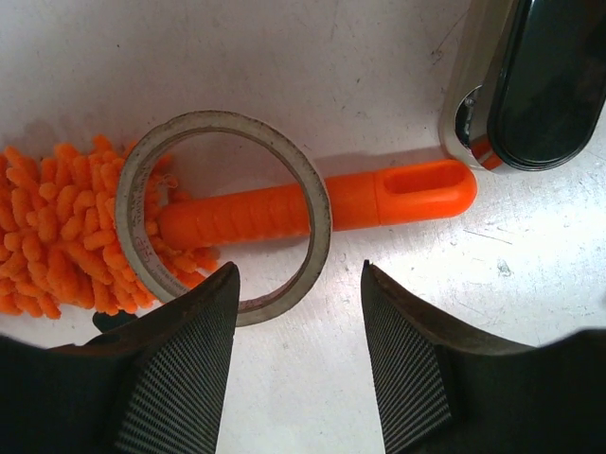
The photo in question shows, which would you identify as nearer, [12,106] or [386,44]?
[386,44]

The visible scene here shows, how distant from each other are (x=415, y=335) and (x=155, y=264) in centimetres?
12.7

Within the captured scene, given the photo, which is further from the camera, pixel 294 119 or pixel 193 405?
pixel 294 119

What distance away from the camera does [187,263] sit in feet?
0.595

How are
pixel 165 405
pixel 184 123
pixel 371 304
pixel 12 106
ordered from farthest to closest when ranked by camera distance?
pixel 12 106 > pixel 184 123 > pixel 371 304 > pixel 165 405

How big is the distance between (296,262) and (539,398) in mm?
157

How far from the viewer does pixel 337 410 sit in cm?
22.1

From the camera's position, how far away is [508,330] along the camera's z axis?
0.594ft

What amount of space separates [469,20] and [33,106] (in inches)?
8.81

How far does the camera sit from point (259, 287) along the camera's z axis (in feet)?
0.678

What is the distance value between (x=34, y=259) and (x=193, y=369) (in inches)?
5.60

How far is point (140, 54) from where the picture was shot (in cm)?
18.1

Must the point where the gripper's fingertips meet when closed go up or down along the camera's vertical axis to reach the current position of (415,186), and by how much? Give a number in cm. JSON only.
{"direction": "up", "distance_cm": 3.4}

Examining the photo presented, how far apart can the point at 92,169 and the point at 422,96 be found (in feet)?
0.503

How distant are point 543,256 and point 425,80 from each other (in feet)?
0.311

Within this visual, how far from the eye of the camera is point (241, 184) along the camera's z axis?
190mm

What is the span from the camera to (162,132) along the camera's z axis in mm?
146

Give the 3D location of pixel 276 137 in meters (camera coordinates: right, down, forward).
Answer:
(-0.010, -0.034, 0.140)

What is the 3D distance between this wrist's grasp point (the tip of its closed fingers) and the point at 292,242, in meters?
0.045

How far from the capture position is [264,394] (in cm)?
23.0

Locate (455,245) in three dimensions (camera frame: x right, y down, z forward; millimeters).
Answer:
(72, 9, 174)

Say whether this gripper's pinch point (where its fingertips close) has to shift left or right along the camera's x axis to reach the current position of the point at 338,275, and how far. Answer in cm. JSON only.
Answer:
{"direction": "right", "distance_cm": 2.0}

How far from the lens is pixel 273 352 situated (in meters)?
0.219

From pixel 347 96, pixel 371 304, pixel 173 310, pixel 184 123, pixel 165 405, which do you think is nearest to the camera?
pixel 165 405

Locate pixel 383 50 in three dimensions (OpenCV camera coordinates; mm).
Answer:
(34, -74, 156)

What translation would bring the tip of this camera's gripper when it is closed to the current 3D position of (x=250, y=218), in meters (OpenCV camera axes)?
(-0.022, -0.021, 0.015)

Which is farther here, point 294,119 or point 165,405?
point 294,119
